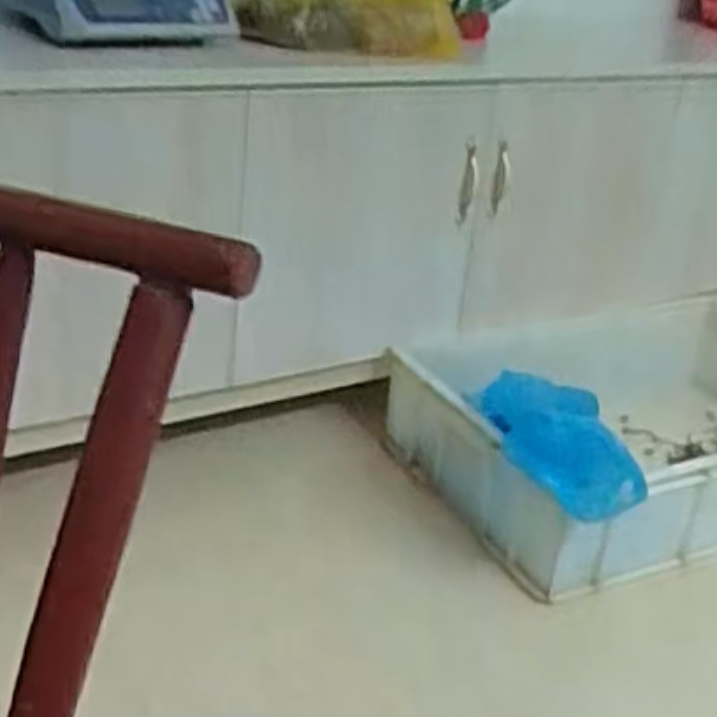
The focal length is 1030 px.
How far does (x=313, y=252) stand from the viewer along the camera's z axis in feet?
5.16

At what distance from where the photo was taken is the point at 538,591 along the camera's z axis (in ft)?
4.36

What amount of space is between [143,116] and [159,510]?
0.50 m

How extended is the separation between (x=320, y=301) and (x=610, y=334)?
18.51 inches

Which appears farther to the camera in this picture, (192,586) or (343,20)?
(343,20)

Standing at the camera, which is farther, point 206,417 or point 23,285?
point 206,417

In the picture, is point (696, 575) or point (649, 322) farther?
point (649, 322)

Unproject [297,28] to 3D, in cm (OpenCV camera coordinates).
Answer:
(-8.6, -46.6, 145.7)

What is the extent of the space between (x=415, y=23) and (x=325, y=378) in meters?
0.53

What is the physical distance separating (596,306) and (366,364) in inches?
15.48

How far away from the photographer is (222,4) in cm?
150.1

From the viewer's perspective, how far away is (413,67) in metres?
1.40

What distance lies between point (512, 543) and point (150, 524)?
1.611 feet

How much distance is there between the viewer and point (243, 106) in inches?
50.37

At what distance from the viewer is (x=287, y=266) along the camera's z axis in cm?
159.0

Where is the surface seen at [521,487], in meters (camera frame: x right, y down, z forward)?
(0.222, 0.176, 1.392)

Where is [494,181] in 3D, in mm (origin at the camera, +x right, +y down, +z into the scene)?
(205, -265, 1537)

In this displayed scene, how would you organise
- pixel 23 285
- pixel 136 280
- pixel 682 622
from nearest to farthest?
pixel 136 280, pixel 23 285, pixel 682 622

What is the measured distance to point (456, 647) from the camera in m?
1.22

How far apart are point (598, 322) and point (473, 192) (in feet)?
1.00

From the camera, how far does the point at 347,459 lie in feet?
4.97

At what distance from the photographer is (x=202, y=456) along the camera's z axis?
147.8cm

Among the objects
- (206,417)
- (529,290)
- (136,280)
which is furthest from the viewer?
(529,290)
